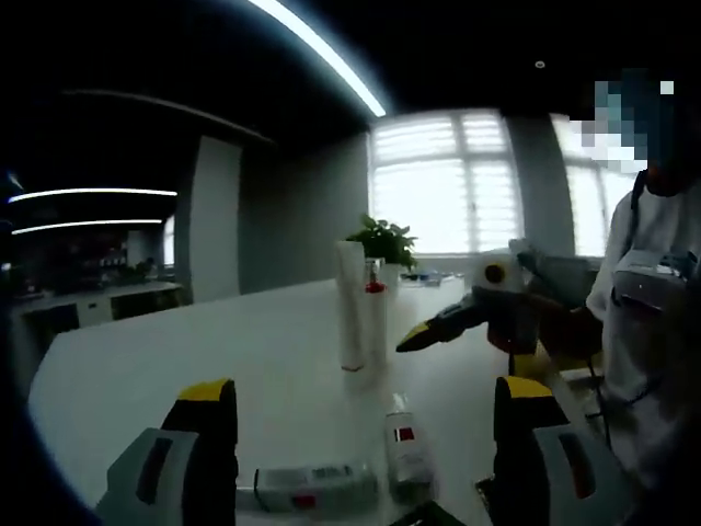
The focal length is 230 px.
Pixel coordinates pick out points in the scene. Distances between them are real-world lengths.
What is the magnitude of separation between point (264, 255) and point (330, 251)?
1.133 metres

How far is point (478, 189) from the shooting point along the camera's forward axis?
7.059ft

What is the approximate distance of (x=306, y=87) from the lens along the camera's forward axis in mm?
1826

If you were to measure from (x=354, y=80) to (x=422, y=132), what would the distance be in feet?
3.674

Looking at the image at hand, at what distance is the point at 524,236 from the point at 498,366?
231.0 centimetres

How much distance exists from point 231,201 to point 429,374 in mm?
3057

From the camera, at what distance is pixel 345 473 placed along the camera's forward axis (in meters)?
0.111

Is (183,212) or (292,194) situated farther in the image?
(292,194)

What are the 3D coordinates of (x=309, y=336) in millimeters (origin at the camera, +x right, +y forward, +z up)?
(-105, 455, -123)

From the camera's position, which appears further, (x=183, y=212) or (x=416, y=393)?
(x=183, y=212)

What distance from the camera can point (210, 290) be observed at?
2345 mm

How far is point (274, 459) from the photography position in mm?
134

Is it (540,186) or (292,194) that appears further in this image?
(292,194)

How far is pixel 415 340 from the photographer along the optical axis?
0.872 ft

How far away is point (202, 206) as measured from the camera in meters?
2.164

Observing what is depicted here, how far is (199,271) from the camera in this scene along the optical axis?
2212 millimetres

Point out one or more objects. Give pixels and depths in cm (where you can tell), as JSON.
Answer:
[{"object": "tall white tube", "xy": [351, 305], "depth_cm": 26.5}, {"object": "white table", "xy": [164, 373]}, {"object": "red collar", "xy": [376, 287], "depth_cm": 32.0}, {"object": "red label", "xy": [405, 434], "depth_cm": 15.3}, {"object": "potted plant", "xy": [383, 239], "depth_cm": 106.3}]

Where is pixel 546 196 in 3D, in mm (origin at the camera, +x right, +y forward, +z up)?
(1950, 1764, 842)
